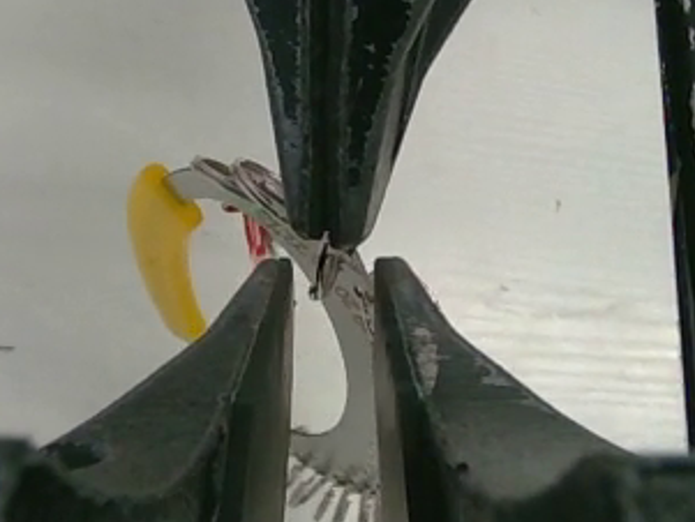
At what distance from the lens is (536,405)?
0.089 metres

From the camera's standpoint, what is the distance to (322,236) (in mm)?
138

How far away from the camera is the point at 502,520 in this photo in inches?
1.77

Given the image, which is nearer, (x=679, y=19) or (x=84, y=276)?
(x=84, y=276)

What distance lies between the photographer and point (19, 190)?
0.315 meters

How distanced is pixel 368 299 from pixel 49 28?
0.785ft

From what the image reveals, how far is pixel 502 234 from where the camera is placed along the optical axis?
331 mm

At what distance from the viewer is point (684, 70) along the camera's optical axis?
0.359 metres

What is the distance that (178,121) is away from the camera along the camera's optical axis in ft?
1.081

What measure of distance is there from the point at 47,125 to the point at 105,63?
1.27 inches

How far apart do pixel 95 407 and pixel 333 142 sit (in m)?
0.204

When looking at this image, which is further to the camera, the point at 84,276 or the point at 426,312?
the point at 84,276

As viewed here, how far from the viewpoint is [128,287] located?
31.0cm

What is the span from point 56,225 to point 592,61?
21.5 cm

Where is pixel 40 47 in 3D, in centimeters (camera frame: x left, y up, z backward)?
(11.6, 8.0, -33.2)

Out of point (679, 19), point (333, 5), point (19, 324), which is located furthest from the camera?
point (679, 19)

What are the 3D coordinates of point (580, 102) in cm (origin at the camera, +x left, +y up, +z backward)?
(-9.2, 6.2, -35.0)

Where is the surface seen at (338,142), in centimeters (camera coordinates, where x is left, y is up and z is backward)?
(0.1, 1.6, -12.1)

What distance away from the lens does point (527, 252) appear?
0.330 metres

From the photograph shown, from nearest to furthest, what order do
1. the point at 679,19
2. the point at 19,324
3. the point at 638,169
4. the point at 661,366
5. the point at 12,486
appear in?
the point at 12,486, the point at 19,324, the point at 661,366, the point at 638,169, the point at 679,19

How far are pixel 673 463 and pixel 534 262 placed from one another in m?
0.300

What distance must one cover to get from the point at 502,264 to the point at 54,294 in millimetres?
156
